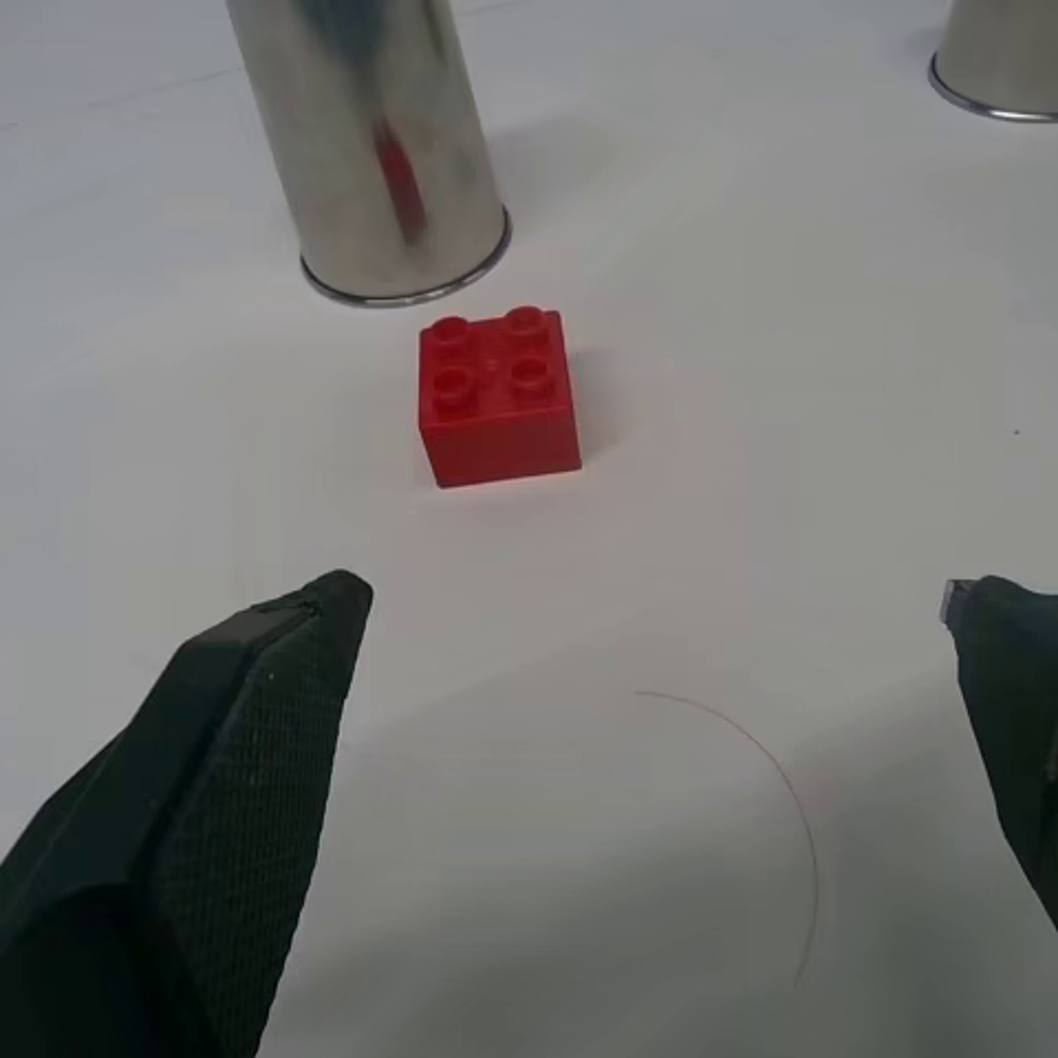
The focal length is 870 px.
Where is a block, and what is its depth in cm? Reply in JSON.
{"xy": [497, 395], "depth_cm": 17.4}
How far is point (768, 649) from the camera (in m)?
0.152
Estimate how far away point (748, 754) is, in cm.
14.0
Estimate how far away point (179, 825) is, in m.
0.060
